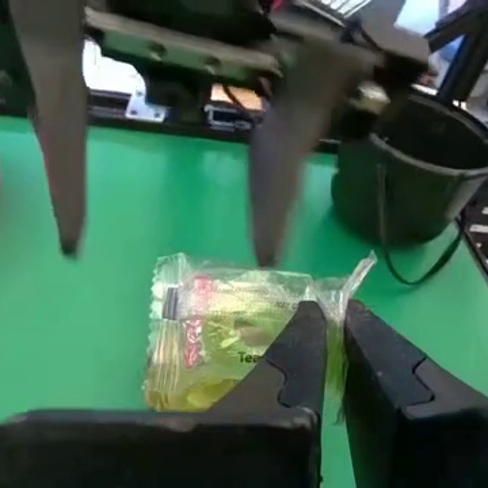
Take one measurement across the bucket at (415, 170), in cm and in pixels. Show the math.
Actual size ≈ 20.3 cm
Edge pixels: (350, 230), (466, 114)
Size in pixels = √((466 − 350)² + (230 − 114)²) = 164 px
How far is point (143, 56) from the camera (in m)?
0.152
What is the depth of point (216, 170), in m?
0.570
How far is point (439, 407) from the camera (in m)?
0.058
